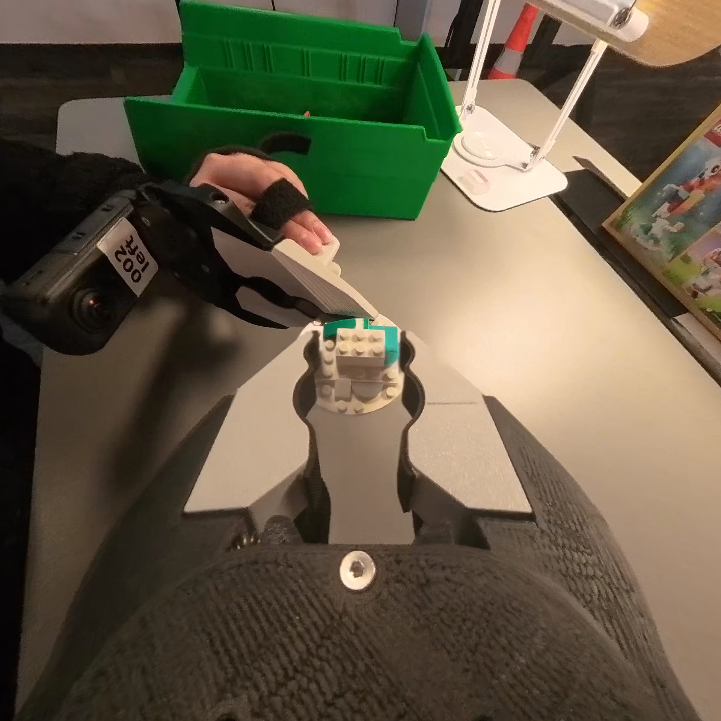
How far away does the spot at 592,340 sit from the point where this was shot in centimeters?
31.0cm.
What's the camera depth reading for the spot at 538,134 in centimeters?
48.6cm.
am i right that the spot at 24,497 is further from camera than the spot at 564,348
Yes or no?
No.
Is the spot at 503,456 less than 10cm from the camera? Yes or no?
Yes.
